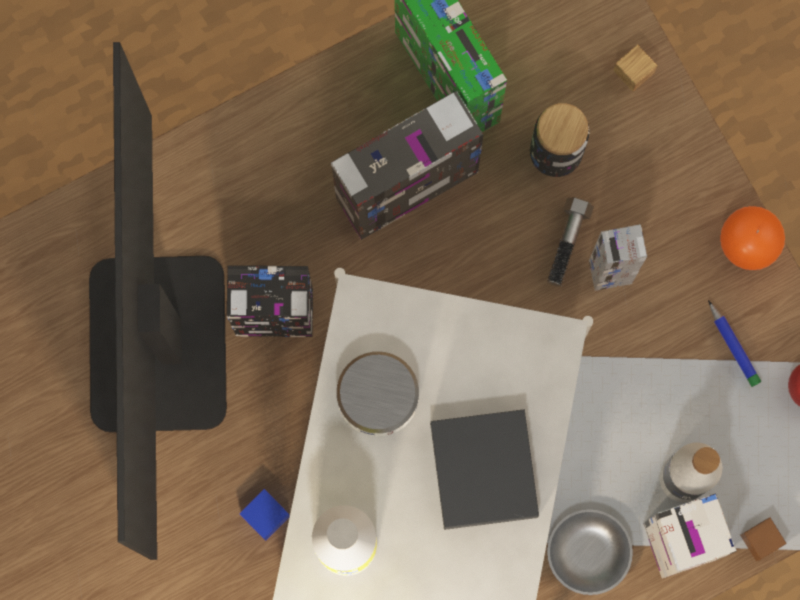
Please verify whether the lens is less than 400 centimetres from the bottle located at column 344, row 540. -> yes
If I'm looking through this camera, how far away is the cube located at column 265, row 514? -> 292 centimetres
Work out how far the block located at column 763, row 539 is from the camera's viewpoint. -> 291 centimetres
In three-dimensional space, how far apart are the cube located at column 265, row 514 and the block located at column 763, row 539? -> 61 centimetres
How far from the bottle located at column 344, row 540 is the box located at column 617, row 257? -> 67 centimetres
